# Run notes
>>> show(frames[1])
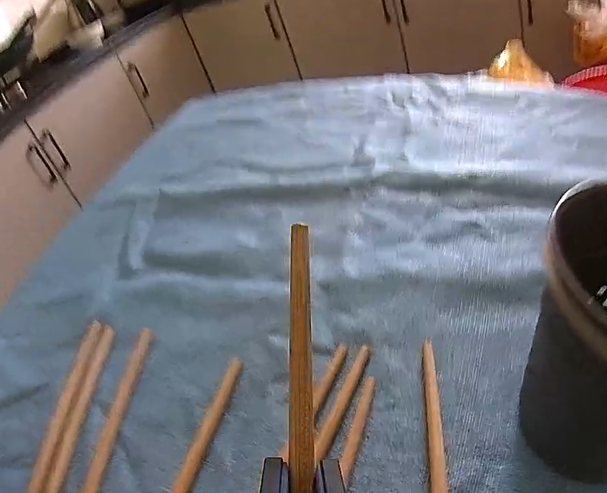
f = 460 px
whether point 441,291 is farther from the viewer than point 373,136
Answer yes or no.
No

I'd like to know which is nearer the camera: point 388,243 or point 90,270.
Point 388,243

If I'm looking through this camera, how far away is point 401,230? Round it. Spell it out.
Twenty-nine centimetres

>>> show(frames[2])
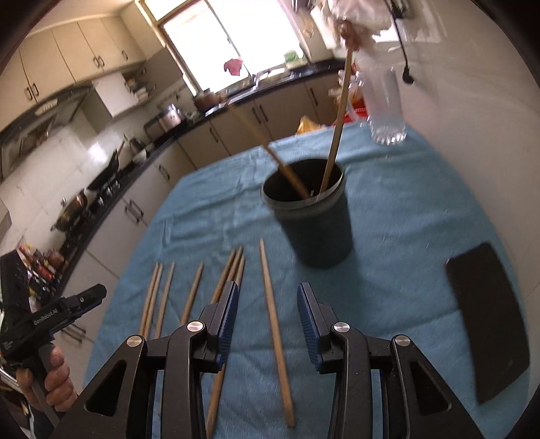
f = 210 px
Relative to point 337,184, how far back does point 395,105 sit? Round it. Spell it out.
Twelve centimetres

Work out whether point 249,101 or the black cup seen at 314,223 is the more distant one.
Point 249,101

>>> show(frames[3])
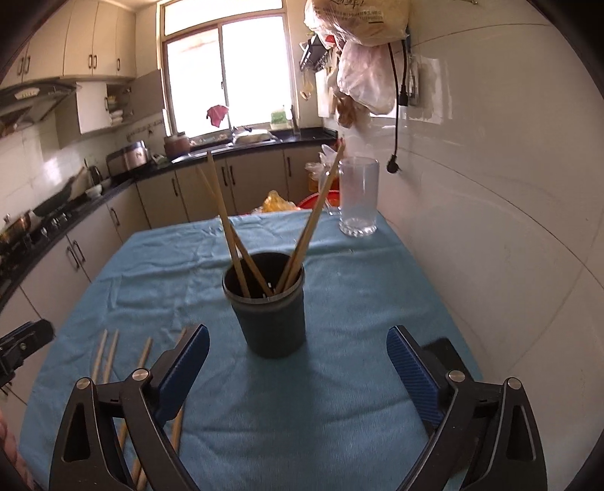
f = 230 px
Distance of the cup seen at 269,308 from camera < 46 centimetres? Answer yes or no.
Yes

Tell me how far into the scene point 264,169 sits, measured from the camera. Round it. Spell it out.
One hundred thirty-seven centimetres

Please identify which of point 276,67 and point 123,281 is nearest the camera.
Point 123,281

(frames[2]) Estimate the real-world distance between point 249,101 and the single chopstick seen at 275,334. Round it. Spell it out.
One hundred forty-four centimetres

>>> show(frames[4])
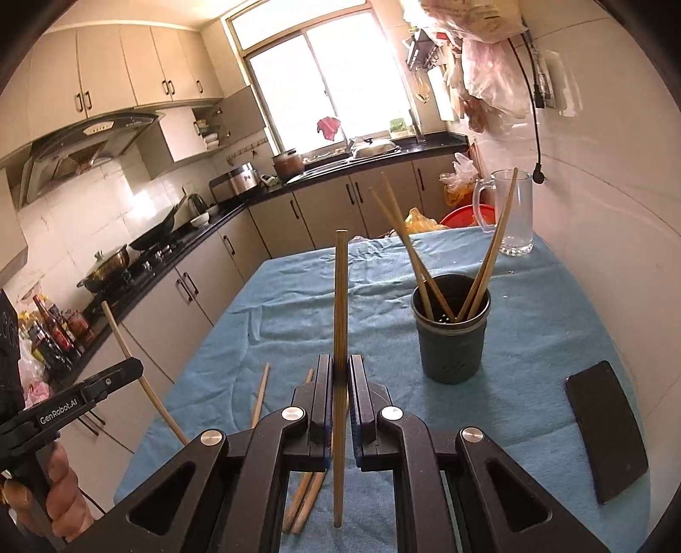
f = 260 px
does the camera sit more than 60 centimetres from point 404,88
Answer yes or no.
Yes

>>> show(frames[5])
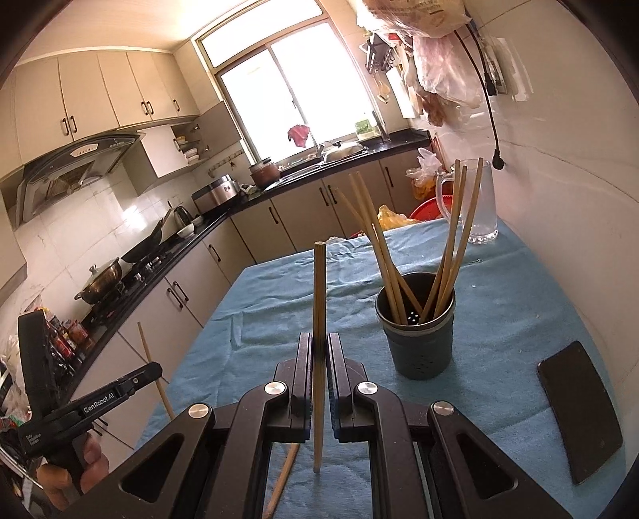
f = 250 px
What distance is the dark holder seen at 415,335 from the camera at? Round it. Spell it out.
Twenty centimetres

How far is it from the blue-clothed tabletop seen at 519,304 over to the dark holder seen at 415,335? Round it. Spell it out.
Twenty centimetres

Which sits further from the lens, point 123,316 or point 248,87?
Point 248,87

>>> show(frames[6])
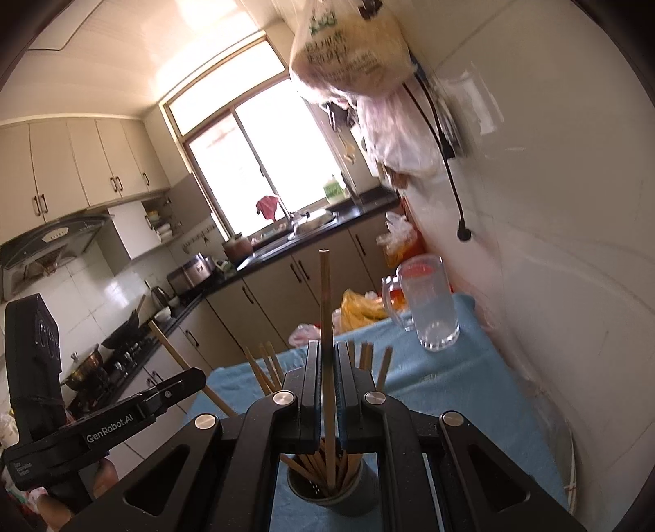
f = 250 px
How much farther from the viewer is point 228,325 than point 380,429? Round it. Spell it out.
One hundred sixty-seven centimetres

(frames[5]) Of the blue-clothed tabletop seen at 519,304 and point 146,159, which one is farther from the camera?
Point 146,159

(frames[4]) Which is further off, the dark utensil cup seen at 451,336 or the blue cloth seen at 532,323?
The blue cloth

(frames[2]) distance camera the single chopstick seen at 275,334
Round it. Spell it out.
Nineteen centimetres

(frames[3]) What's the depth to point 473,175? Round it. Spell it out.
Thirty-one centimetres

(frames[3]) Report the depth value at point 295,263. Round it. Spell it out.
Twenty-three centimetres

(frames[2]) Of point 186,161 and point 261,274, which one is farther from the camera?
Point 186,161

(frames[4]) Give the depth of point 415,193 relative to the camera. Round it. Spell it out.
One hundred thirty-six centimetres

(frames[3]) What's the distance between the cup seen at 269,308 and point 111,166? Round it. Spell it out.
One hundred eighty-two centimetres

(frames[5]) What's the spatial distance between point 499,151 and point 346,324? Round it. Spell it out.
Sixty centimetres

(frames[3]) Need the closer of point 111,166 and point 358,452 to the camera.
Point 358,452

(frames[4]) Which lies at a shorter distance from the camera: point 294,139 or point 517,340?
Point 517,340

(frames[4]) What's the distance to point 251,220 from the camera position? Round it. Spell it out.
One hundred sixty-seven centimetres

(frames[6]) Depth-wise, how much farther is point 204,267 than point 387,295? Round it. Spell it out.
One hundred twenty-seven centimetres

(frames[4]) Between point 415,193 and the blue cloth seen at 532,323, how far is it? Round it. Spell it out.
One hundred twenty-six centimetres

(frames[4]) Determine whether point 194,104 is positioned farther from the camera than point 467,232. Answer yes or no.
Yes

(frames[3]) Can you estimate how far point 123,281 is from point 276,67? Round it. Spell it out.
One hundred ninety-six centimetres

